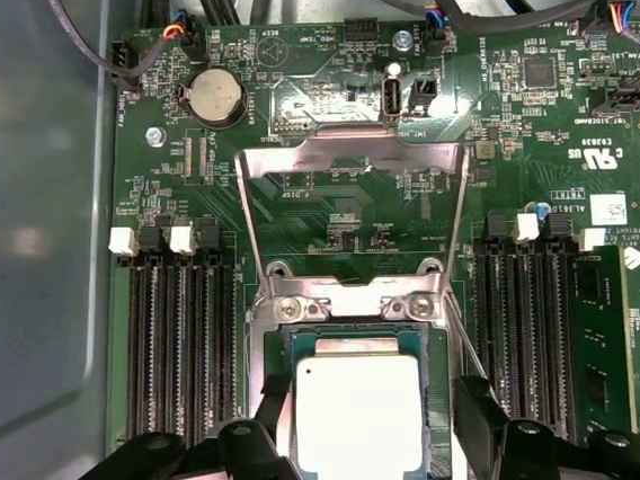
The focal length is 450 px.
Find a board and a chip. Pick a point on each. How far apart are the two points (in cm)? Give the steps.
Board: pixel (526, 97), depth ≈ 16.8 cm
Chip: pixel (539, 69), depth ≈ 16.9 cm
Offset in the image plane ≈ 1.2 cm
Depth offset = 16.9 - 16.8 = 0.1 cm
Distance = √(offset in the image plane² + depth offset²) = √(1.2² + 0.1²) = 1.2 cm
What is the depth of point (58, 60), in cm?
14.0
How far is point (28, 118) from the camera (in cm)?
12.8
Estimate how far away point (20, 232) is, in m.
0.124
